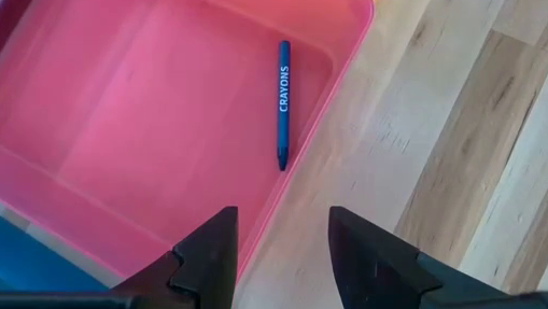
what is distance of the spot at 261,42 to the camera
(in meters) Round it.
Roughly 0.25 meters.

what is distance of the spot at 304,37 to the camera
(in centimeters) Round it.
Around 24 centimeters.

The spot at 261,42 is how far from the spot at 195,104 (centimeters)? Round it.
~6 centimeters

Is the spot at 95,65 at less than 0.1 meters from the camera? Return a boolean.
False

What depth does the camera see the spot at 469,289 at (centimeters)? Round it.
Looks like 6 centimeters.

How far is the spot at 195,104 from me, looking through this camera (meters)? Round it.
0.24 meters, roughly.

